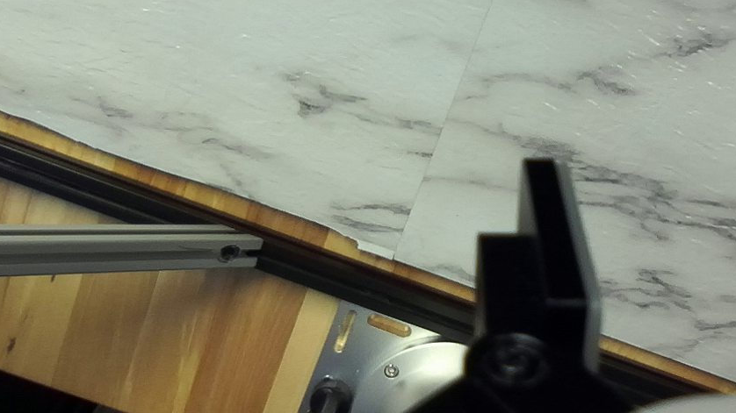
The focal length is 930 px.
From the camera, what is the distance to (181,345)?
613mm

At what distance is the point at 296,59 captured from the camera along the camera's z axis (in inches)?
21.15

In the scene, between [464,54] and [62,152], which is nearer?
[464,54]

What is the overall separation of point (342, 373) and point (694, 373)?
223 mm

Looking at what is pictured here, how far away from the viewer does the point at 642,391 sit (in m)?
0.572

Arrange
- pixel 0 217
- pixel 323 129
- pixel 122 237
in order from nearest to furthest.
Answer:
pixel 122 237 → pixel 323 129 → pixel 0 217

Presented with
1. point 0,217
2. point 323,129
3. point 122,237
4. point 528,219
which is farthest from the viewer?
point 0,217

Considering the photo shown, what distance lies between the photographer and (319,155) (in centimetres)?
55.5

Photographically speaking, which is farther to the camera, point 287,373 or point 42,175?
point 287,373

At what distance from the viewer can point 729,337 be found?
0.564 metres

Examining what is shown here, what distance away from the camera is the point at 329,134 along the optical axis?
550 mm

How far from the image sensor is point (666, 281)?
21.93 inches

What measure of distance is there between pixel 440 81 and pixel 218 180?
5.81 inches

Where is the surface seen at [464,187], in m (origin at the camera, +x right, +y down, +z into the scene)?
(0.058, -0.012, 0.551)

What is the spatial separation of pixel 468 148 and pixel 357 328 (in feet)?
0.454

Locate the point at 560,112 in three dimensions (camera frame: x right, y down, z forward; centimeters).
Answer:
(11.3, -5.5, 53.1)

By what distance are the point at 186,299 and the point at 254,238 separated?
0.252 feet

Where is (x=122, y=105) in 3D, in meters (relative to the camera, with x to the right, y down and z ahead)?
(-0.144, -0.060, 0.557)

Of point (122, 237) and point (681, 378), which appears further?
point (681, 378)

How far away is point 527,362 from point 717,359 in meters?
0.513

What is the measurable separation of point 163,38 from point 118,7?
1.20 inches

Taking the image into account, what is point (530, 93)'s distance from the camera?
529mm

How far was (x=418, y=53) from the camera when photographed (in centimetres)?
52.9
